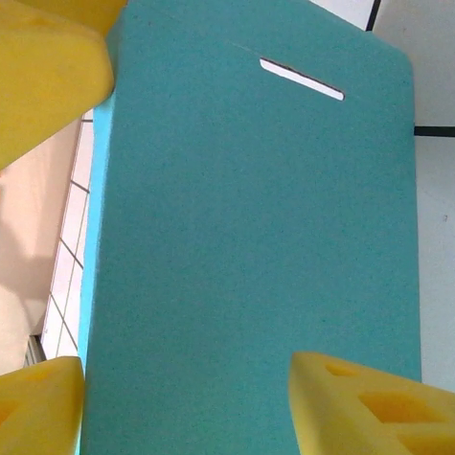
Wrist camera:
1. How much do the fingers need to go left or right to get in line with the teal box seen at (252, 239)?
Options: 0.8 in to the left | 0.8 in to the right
0.8 in to the right
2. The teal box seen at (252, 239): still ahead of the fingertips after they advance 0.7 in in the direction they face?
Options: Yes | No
Yes
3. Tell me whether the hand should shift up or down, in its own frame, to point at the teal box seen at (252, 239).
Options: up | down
up
